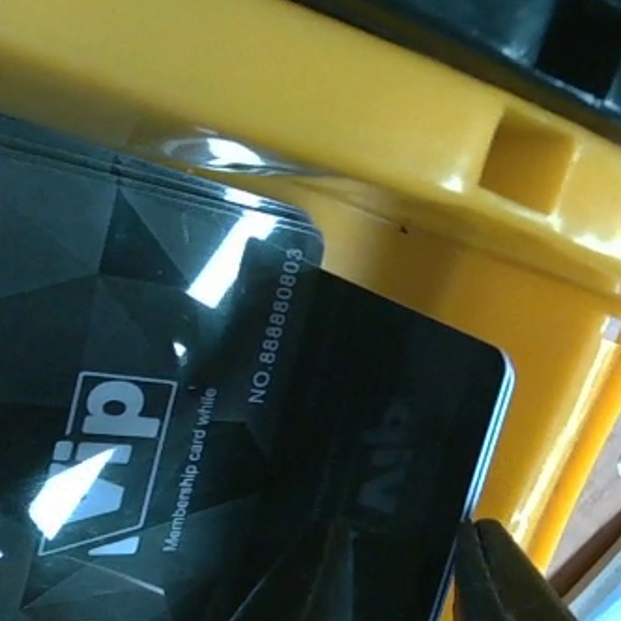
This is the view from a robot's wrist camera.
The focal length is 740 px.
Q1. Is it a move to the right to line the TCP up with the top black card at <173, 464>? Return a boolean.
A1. false

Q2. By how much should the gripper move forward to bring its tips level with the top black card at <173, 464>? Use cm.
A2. 1.6

